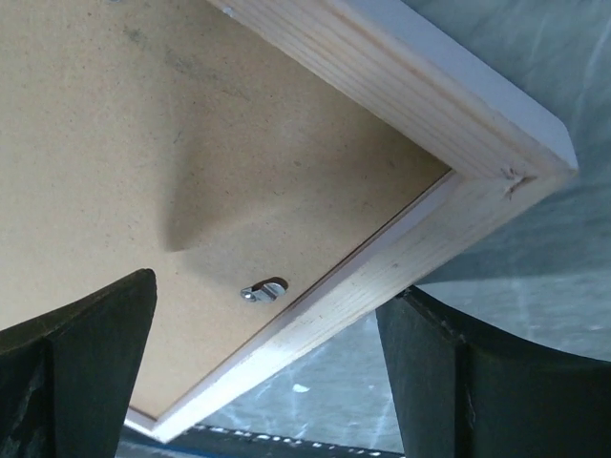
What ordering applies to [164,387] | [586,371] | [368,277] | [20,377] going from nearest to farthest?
[586,371]
[20,377]
[368,277]
[164,387]

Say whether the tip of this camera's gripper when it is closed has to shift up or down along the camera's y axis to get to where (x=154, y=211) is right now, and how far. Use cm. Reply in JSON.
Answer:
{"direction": "up", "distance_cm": 2.4}

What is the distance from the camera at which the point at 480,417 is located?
73 mm

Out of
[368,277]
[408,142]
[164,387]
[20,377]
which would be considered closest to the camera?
[20,377]

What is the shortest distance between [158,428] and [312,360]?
5.79 inches

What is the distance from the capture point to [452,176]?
10.3 centimetres

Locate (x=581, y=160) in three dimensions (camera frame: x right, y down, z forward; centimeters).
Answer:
(6.8, -1.7, 10.6)

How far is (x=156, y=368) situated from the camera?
23.3 centimetres

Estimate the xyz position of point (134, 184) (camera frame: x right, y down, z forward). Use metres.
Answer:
(-0.060, -0.015, 0.140)

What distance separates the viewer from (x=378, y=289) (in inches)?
5.12

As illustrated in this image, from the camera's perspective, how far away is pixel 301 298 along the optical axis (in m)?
0.16

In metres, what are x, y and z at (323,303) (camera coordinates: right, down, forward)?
(0.006, 0.026, 0.142)

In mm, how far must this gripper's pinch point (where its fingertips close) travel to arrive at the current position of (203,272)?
29

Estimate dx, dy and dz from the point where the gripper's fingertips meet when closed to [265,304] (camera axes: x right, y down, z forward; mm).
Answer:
(-1, 12, 17)

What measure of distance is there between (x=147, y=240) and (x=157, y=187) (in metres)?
0.03

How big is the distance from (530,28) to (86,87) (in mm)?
116

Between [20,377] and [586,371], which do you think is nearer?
[586,371]

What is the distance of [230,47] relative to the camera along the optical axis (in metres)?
0.10

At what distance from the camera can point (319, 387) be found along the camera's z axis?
0.23m

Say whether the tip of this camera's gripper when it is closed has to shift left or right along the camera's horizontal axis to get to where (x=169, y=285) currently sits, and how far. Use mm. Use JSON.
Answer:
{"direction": "left", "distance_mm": 44}

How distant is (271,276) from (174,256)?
0.04 m

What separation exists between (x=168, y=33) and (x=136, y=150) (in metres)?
0.04

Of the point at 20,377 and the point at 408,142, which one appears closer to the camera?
the point at 20,377

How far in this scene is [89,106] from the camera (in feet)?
0.40

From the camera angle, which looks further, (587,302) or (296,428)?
(296,428)

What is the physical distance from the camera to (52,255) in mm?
184
